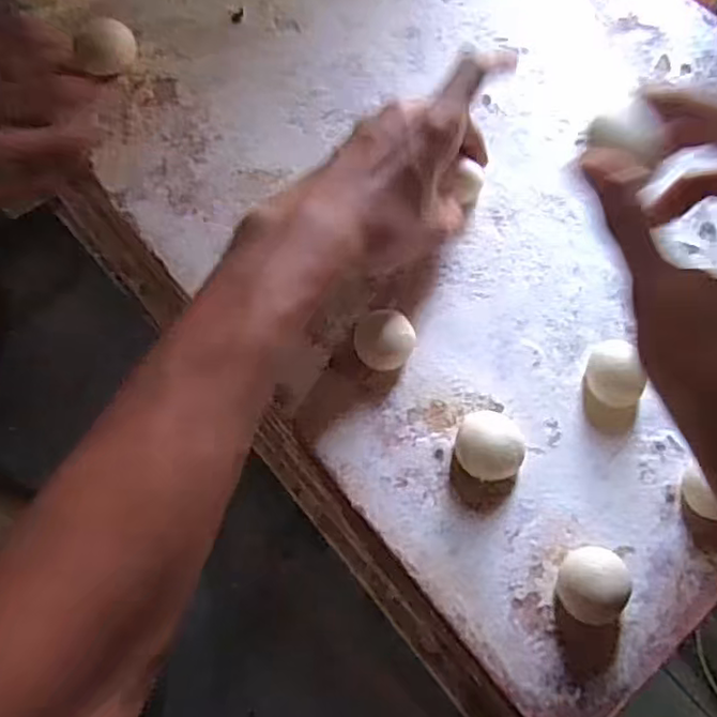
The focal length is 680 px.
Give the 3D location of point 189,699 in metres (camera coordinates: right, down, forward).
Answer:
(-0.121, 0.249, 0.522)

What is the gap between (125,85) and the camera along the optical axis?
1.485ft

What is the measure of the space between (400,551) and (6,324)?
0.511 metres

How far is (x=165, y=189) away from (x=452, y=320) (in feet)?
0.630

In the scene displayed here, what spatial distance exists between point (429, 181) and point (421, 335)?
0.088 m

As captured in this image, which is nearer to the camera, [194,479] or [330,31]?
[194,479]

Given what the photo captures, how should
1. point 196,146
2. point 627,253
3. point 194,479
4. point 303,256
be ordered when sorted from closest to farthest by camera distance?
point 627,253
point 194,479
point 303,256
point 196,146

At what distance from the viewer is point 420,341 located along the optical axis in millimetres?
381

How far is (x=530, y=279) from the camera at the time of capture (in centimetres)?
39.3

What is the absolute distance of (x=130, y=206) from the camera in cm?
42.0

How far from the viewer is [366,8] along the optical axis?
476mm

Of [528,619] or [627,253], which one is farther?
[528,619]

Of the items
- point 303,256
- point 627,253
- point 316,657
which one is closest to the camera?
point 627,253

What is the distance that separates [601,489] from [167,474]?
0.216 meters

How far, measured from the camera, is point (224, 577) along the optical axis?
0.543 m

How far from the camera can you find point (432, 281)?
0.395 meters

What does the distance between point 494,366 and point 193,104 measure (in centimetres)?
26.1

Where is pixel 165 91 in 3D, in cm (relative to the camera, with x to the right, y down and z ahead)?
(-12.5, -17.6, 45.5)

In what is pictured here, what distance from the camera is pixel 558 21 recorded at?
47.3cm

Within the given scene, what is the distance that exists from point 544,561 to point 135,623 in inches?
7.44

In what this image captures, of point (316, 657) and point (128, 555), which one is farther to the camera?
point (316, 657)

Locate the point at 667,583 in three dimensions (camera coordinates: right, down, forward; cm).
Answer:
(15.3, 11.1, 32.7)

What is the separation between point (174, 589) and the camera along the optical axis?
265 mm
